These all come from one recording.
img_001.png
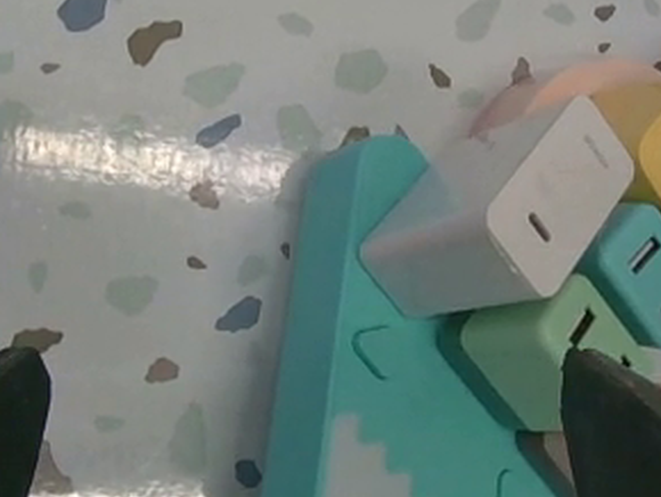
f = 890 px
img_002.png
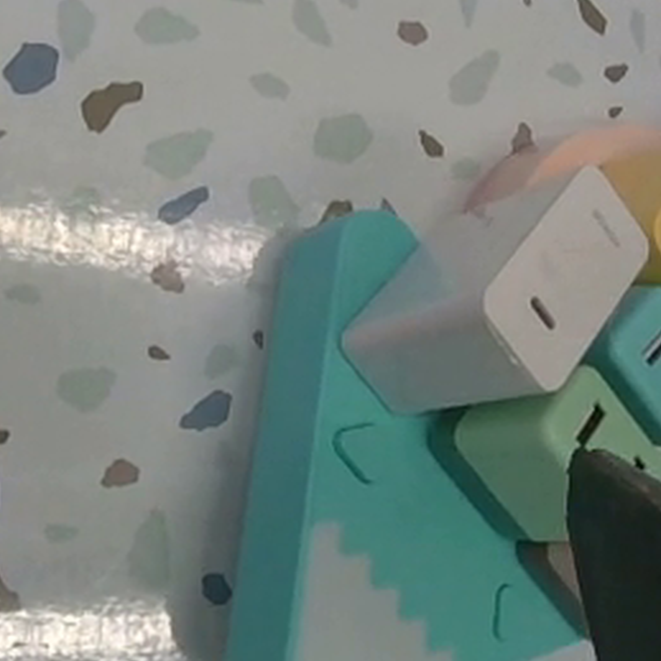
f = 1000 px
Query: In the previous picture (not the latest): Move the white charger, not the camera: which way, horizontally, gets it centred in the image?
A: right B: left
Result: B
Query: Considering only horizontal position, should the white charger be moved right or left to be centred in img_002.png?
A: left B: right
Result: A
